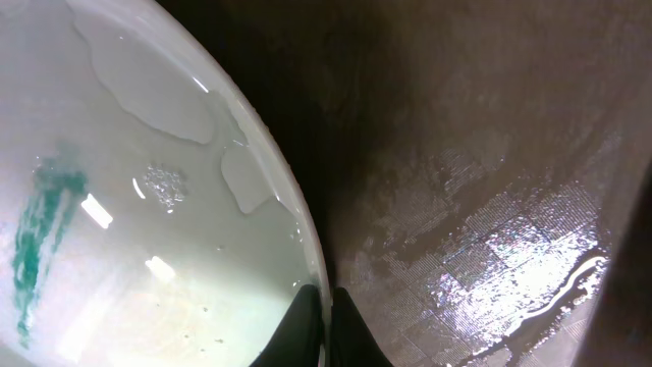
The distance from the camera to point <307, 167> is 8.9 cm.
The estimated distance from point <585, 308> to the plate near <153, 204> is 12.8 cm.
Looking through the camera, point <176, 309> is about 11.6 cm away.
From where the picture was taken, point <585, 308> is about 9.0 cm away.
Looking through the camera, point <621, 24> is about 6.8 cm away.
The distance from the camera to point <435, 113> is 7.9 cm.
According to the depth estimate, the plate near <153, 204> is 10.1 cm from the camera.
